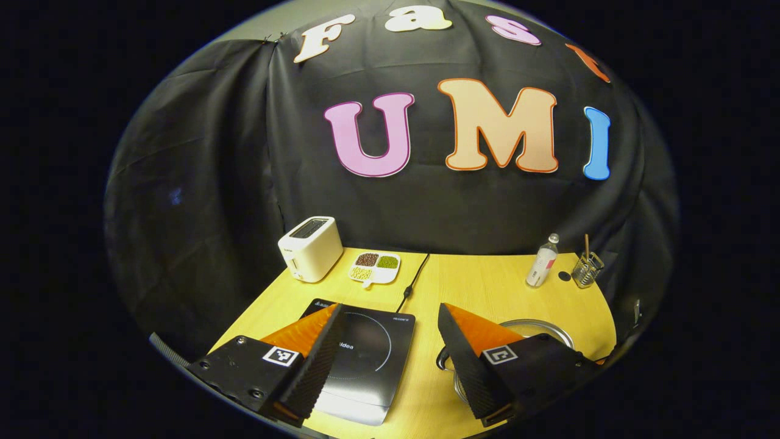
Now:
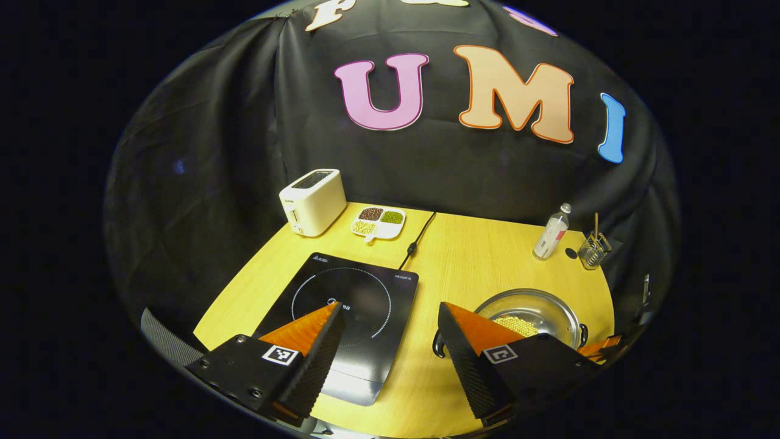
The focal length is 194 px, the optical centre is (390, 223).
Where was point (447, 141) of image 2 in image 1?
[436, 184]
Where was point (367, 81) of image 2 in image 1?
[356, 125]
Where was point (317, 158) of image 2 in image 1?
[312, 205]
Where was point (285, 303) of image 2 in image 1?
hidden
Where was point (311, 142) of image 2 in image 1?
[305, 189]
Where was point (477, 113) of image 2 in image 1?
[463, 155]
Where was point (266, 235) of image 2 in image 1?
[267, 278]
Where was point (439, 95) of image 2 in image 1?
[425, 137]
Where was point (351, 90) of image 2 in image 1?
[342, 135]
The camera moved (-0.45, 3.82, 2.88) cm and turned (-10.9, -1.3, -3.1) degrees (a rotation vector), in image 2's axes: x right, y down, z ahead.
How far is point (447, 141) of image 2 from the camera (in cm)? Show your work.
In image 1: (436, 184)
Lens distortion: too large to triangulate
Depth ≈ 45.9 cm
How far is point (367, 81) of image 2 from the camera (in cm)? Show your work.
In image 1: (356, 125)
Lens distortion: too large to triangulate
Depth ≈ 40.1 cm
